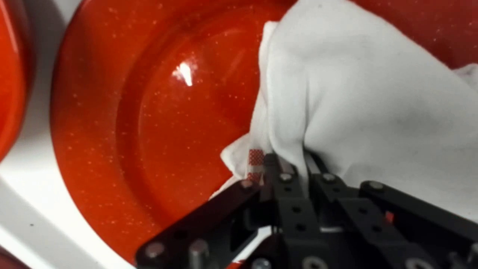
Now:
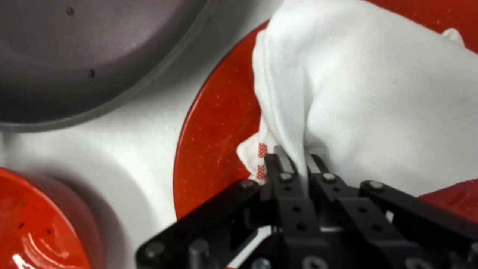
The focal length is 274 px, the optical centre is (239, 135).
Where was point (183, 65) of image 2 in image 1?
out of view
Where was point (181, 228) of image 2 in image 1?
on the gripper
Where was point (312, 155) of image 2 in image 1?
moved
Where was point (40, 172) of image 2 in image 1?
out of view
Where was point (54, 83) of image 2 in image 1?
out of view
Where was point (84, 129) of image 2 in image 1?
out of view
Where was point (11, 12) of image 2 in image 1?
out of view
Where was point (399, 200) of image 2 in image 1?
on the gripper
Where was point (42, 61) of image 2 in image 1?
out of view
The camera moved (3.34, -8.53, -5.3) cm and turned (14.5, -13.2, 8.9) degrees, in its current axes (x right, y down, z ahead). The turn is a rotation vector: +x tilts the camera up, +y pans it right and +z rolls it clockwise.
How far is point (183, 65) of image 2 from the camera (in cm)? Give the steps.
In image 1: out of view, so can't triangulate
Estimated depth ≈ 20.4 cm
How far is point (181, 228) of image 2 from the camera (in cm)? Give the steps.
In image 1: it moves with the camera, so can't triangulate
Estimated depth ≈ 9.1 cm
